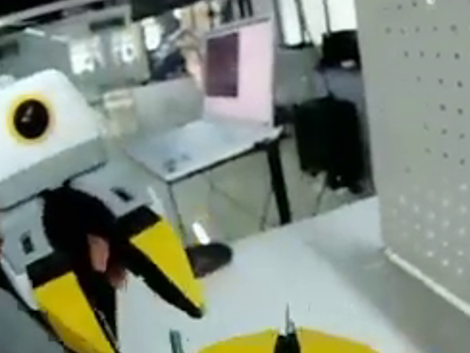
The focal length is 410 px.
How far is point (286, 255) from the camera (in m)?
0.594
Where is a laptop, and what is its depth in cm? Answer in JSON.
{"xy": [234, 76], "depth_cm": 93.9}
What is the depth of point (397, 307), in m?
0.438
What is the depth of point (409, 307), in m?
0.435
